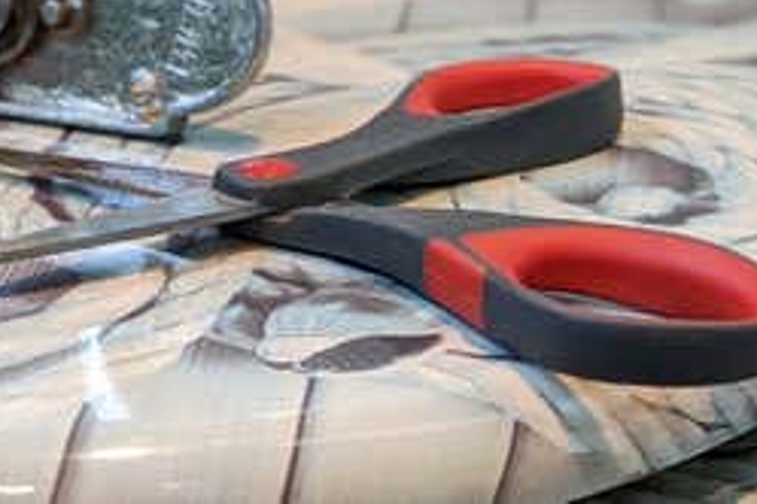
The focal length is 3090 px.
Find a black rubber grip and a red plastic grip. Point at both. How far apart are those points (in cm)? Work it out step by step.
Black rubber grip: pixel (448, 132), depth ≈ 60.4 cm
Red plastic grip: pixel (636, 271), depth ≈ 54.5 cm
Offset in the image plane ≈ 3.4 cm
Depth offset = 60.4 - 54.5 = 5.9 cm
Distance = √(offset in the image plane² + depth offset²) = √(3.4² + 5.9²) = 6.8 cm
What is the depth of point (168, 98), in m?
0.649
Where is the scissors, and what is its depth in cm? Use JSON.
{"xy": [457, 247], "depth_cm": 54.3}
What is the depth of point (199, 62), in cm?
64.6
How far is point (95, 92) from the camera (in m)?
0.661
